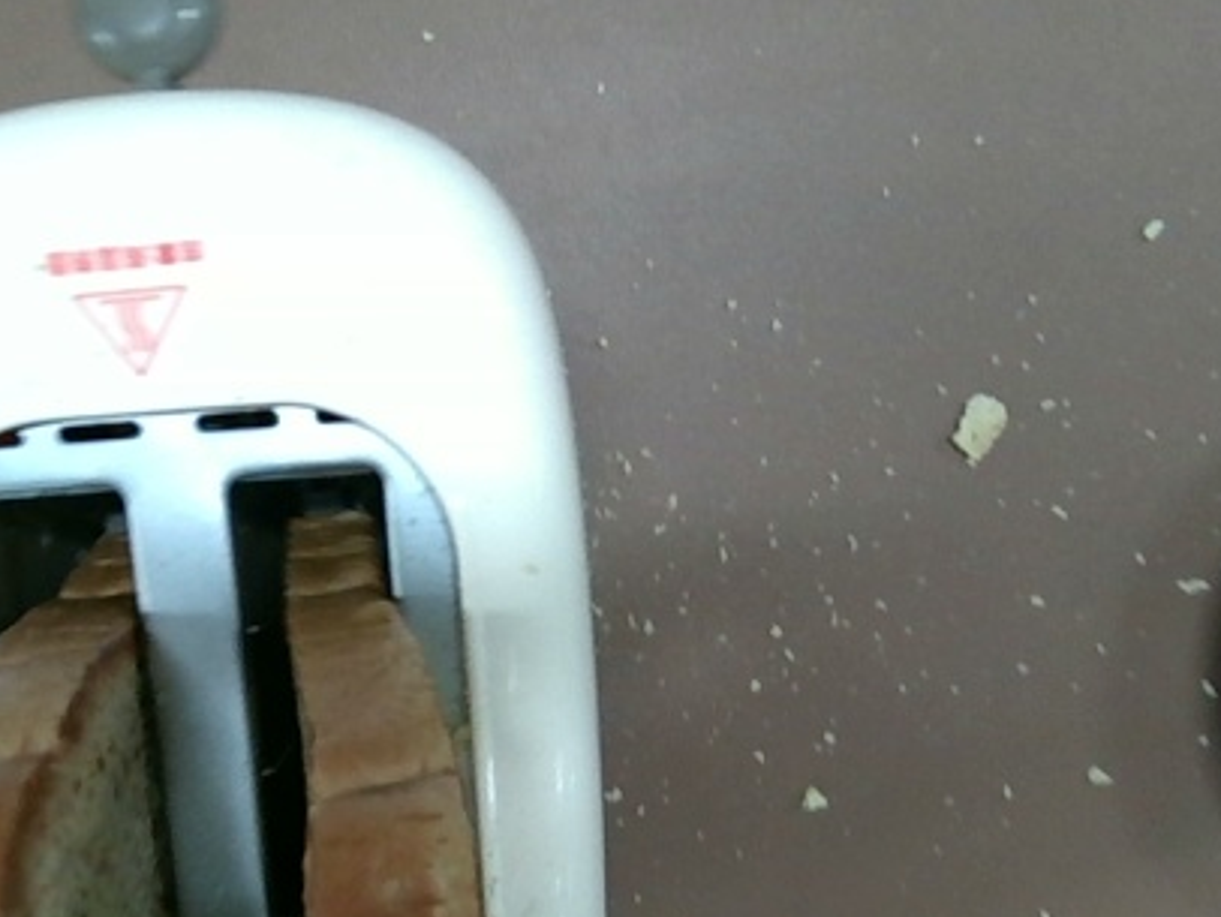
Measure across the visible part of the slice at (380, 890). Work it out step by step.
True span ≈ 1.8 cm
Endpoints: (305, 894), (480, 885)
Span in pixels = √((480 − 305)² + (894 − 885)²) = 175 px
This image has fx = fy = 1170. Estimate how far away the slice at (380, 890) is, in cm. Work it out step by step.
Distance = focal length × true span ÷ span in pixels = 1170 × 1.8 ÷ 175 = 12.0 cm
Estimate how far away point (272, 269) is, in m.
0.177
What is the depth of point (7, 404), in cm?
17.9
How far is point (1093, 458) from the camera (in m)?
0.348
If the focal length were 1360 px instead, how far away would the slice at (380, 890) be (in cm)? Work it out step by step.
Distance = focal length × true span ÷ span in pixels = 1360 × 1.8 ÷ 175 = 14.0 cm
